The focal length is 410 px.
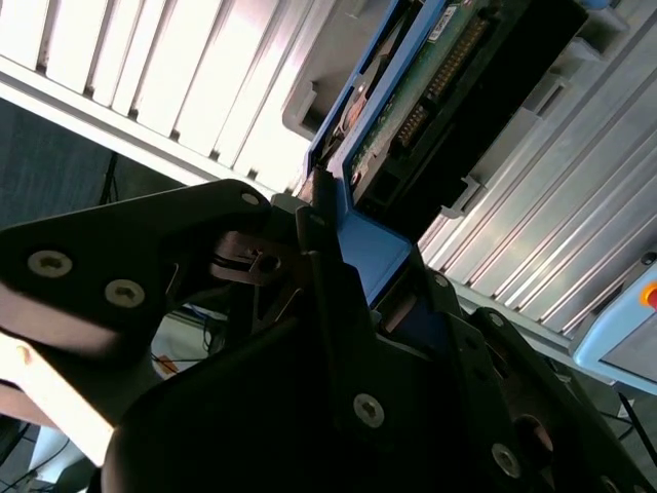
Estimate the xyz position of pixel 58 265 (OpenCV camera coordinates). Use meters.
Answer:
(-0.046, 0.004, 0.068)

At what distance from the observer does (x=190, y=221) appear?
0.302 ft

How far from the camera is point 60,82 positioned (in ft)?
1.155

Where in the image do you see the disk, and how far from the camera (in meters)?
[411,114], 0.126 meters

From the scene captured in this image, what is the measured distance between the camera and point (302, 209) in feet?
0.387

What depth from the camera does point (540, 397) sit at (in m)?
0.103

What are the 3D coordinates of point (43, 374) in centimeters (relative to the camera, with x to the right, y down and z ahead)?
(-4.6, 2.1, 6.5)

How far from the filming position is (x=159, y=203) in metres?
0.092

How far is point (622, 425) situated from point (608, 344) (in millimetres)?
1808

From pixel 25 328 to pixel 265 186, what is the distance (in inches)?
13.81

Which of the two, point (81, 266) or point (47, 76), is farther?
point (47, 76)

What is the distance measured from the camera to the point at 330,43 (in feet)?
1.111

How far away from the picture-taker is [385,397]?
70 millimetres

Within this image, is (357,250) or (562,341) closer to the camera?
(357,250)

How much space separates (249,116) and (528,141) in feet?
0.876

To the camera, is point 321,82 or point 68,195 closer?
point 321,82

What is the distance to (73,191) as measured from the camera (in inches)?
50.01

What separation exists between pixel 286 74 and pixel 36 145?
1191mm
